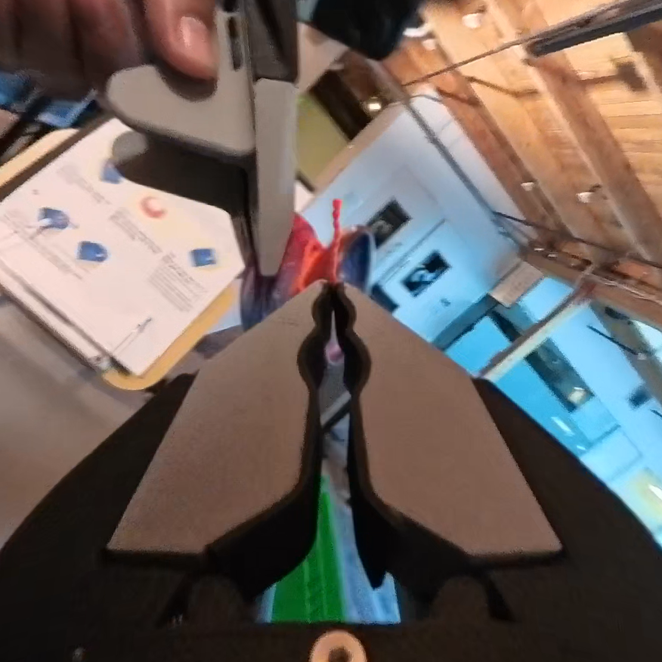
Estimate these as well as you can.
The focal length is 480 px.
| the clipboard at pixel (85,249) z-depth | 26.3 in |
| further back: the point at (470,34) or the point at (127,435) | the point at (470,34) |
| dist the clipboard at pixel (85,249) to the point at (127,435) | 26.5 in |
| larger camera distance the point at (104,9) or the point at (40,393) | the point at (40,393) |
| farther item, the point at (235,141) vs the point at (540,85) | the point at (540,85) |
| estimated depth of the point at (76,527) | 2.6 in |
| range the point at (76,527) to the point at (235,141) | 5.1 in |
| d(the point at (104,9), the point at (40,393)) | 21.9 in |
